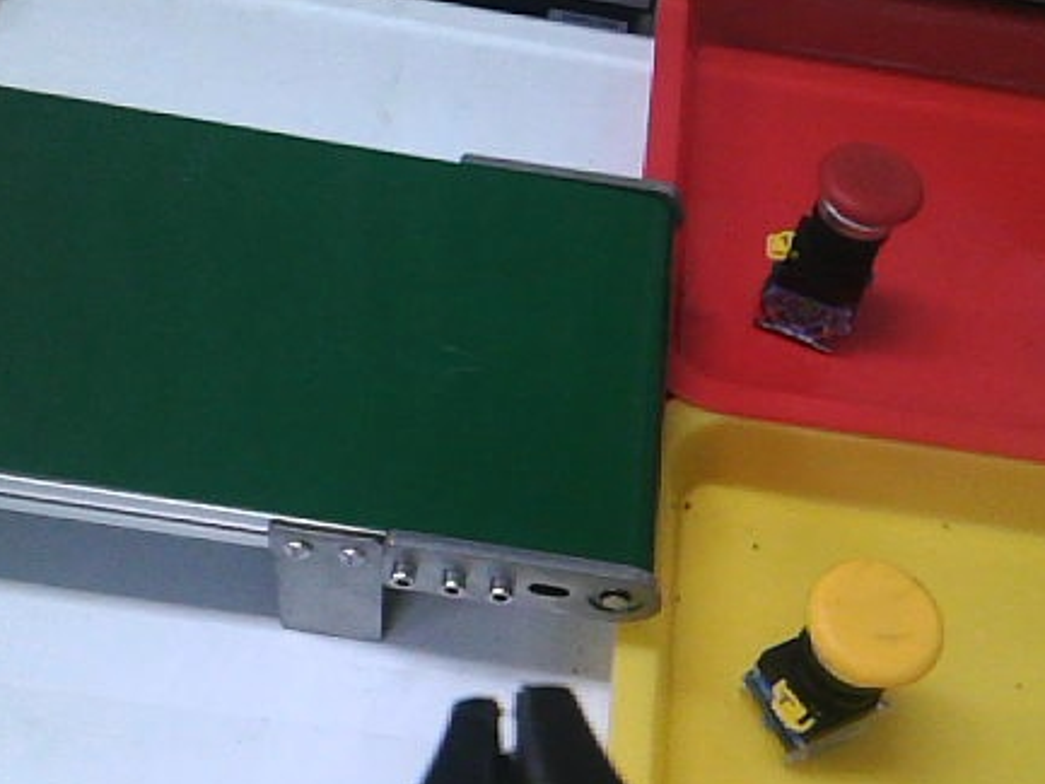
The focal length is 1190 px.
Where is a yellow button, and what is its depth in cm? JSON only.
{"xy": [874, 623], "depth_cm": 32.8}
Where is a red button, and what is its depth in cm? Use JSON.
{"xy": [874, 186], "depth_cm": 41.3}
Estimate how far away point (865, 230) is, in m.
0.41
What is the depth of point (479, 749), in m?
0.10
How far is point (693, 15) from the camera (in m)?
0.55
